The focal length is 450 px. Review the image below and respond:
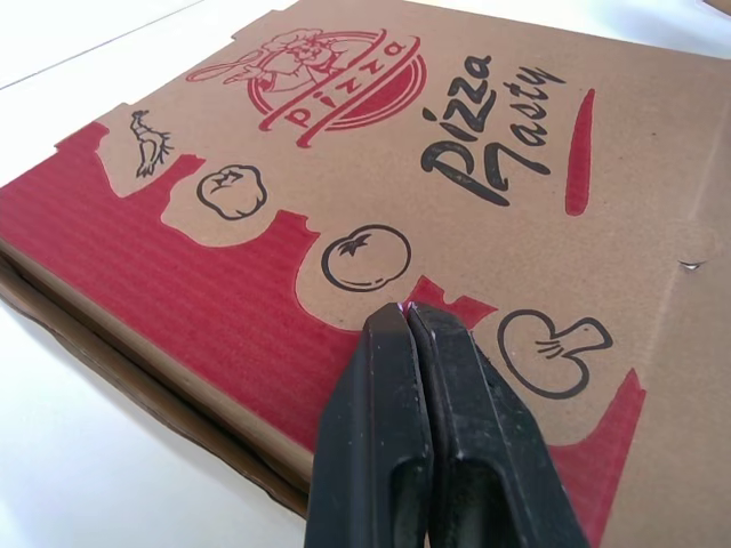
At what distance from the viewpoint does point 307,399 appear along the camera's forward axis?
0.092 meters

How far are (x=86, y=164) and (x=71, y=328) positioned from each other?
5.5cm

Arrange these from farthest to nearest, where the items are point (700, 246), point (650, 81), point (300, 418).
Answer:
1. point (650, 81)
2. point (700, 246)
3. point (300, 418)

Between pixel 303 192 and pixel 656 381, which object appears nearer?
pixel 656 381

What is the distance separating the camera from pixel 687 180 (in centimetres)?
12.6

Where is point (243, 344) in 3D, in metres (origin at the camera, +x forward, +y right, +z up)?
(0.103, -0.028, -0.016)

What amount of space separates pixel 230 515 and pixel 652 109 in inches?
7.24

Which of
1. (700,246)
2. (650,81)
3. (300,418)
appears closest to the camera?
(300,418)

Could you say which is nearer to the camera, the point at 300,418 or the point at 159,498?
the point at 300,418

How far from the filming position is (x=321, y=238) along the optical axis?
0.395ft

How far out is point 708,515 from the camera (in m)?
0.081

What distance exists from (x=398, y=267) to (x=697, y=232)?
79 mm

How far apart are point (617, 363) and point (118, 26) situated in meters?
0.301

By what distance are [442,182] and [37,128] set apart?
0.195 metres

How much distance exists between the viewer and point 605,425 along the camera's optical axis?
0.284ft

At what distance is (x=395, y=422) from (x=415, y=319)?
0.098 feet

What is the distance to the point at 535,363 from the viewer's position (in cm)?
9.5

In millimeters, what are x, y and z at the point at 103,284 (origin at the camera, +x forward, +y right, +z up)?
(117, -69, -2)

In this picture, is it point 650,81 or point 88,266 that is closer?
point 88,266

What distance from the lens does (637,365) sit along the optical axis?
0.307 ft

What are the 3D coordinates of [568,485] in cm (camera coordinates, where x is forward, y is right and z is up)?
(8.0, 3.6, -3.8)

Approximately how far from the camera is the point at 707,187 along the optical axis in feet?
0.410

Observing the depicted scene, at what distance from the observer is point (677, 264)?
0.109 m
